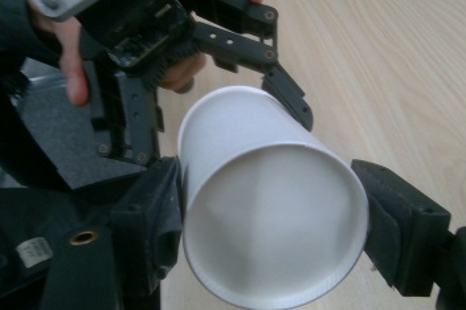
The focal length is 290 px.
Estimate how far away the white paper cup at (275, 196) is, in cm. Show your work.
True size ≈ 5.1 cm
Edges: (185, 201), (363, 193)
Size in pixels = √((363 − 185)² + (201 − 193)²) = 178 px
Distance from the camera = focal length × true size ÷ size in pixels = 290 × 5.1 ÷ 178 = 8.3 cm
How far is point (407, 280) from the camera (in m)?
0.073
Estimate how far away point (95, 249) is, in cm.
6.2
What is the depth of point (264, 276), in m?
0.090
